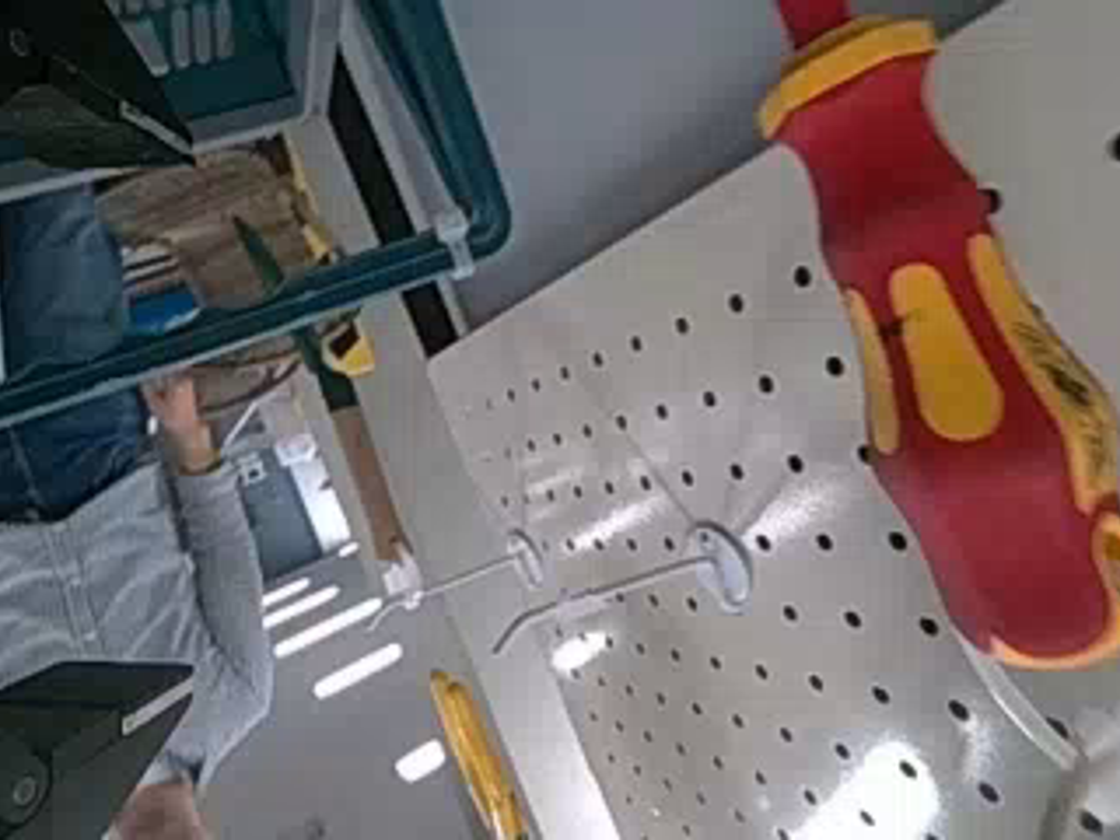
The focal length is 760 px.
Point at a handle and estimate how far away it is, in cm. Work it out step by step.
Location: (988, 404)
Edge pixels: (806, 46), (1098, 659)
Apparent size = sqrt((1098 - 806)^2 + (659 - 46)^2) = 679 px
True size: about 9.7 cm
Distance = focal length * true size / apparent size = 760 * 9.7 / 679 = 10.9 cm
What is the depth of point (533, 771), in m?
2.215
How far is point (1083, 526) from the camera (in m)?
0.105
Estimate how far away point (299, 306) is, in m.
0.193
